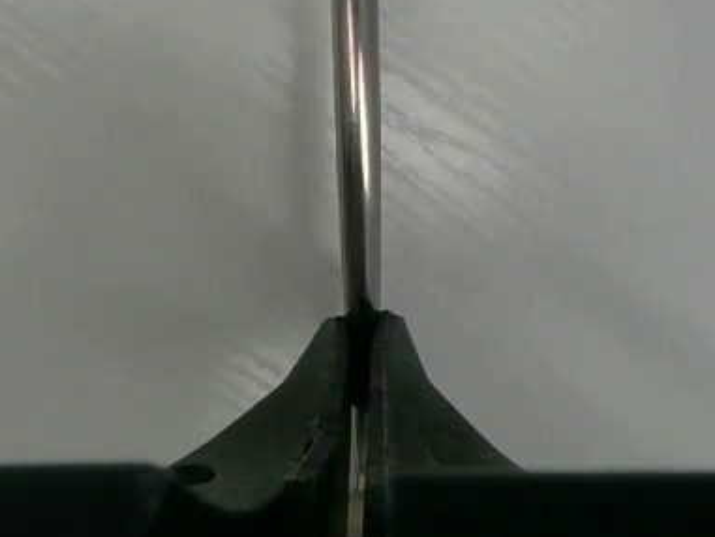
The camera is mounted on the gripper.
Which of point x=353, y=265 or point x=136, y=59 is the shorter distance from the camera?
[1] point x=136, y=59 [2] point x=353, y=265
[1]
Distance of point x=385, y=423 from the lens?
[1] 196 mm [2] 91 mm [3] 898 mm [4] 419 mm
[2]
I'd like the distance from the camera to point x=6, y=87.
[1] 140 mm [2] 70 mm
[1]
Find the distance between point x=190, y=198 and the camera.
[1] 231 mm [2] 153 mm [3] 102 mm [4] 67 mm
[2]
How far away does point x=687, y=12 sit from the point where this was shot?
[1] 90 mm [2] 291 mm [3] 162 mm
[3]
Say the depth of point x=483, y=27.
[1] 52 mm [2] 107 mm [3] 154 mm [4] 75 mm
[3]
